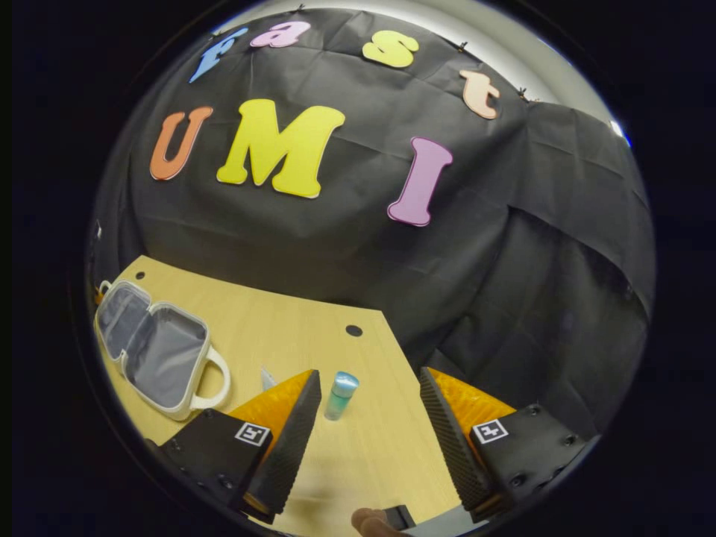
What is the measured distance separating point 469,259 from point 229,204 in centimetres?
89.4

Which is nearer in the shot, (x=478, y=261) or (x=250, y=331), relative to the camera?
(x=250, y=331)

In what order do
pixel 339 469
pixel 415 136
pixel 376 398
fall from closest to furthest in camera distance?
pixel 339 469, pixel 376 398, pixel 415 136

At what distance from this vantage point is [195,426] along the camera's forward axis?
0.058 meters

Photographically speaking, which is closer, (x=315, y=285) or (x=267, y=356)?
(x=267, y=356)

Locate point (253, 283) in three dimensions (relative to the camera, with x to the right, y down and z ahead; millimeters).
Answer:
(-351, 49, 778)

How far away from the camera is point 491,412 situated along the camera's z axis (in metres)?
0.079

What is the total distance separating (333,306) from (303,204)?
0.411 meters

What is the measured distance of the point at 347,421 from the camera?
418 millimetres

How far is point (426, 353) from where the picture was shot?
44.66 inches

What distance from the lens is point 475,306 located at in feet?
3.320

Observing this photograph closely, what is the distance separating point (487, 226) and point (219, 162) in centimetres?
100.6

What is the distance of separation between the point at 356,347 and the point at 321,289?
0.867 ft

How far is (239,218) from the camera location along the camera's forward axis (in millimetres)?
674

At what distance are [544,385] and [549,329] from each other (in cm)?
26.0

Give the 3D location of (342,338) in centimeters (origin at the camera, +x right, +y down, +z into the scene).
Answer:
(-4.6, 23.5, 70.2)

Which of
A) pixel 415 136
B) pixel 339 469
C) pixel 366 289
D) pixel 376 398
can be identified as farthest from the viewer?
pixel 366 289

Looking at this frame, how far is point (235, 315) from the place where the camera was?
0.626 m

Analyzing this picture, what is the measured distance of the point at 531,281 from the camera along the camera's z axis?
0.795 metres

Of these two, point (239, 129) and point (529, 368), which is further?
point (529, 368)

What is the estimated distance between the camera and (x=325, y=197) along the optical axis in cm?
69.7

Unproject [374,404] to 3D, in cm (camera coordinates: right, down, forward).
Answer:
(3.8, 35.7, 48.9)

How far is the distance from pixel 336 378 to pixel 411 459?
0.284 m
